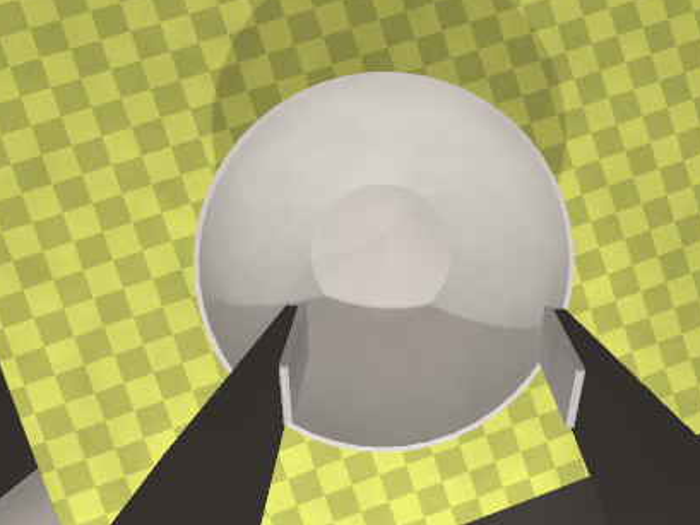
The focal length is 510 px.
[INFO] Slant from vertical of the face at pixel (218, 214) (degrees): 17
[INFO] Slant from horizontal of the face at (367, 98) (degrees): 64
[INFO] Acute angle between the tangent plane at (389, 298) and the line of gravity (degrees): 90
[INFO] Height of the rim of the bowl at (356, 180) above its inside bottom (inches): 3
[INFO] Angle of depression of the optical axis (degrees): 85
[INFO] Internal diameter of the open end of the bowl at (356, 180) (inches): 8
